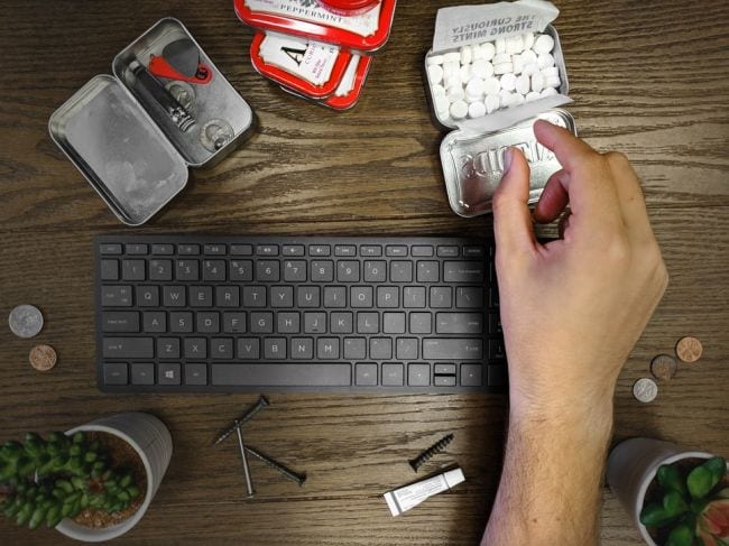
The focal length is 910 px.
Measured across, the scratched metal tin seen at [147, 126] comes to 10.0 cm.
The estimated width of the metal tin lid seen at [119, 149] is 6.0 cm.
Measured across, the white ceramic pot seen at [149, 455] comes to 9.3 cm.
